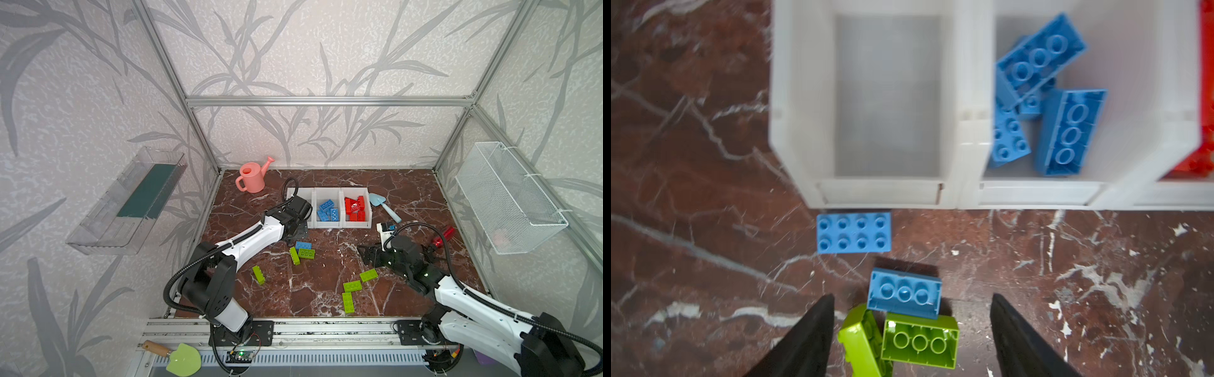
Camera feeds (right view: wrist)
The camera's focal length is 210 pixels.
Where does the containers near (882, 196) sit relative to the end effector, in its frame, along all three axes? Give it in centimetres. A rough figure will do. 2 cm to the left, 1 cm up, 8 cm forward
